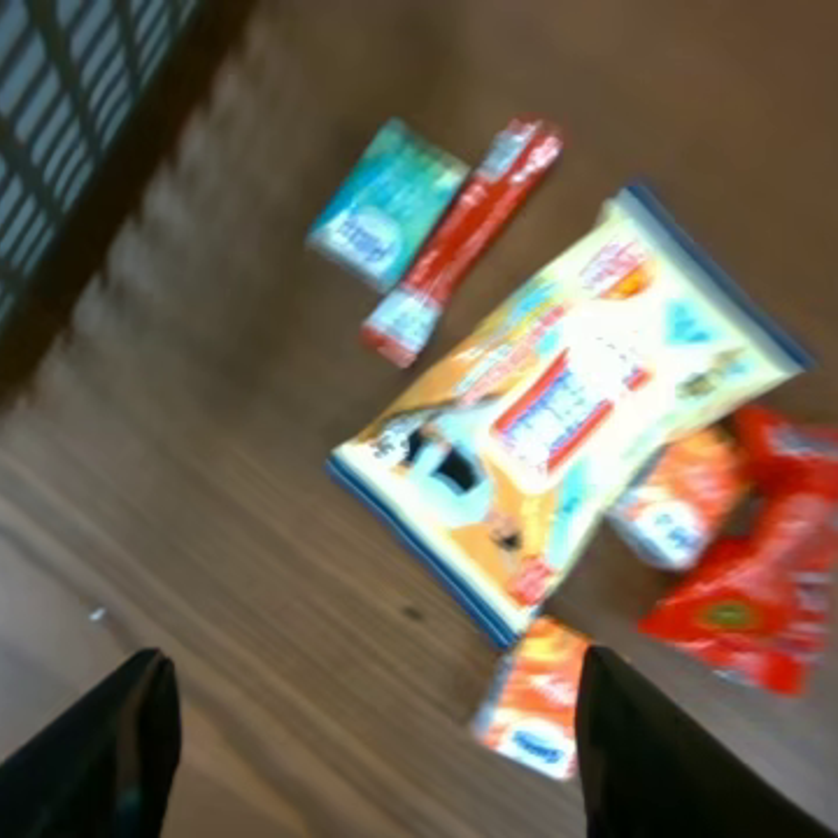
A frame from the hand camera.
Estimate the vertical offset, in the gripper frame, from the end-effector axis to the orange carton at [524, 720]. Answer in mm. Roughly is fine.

down 240 mm

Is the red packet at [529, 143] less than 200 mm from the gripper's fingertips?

nope

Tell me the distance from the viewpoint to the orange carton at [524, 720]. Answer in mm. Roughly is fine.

~392 mm

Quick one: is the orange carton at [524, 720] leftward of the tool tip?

nope

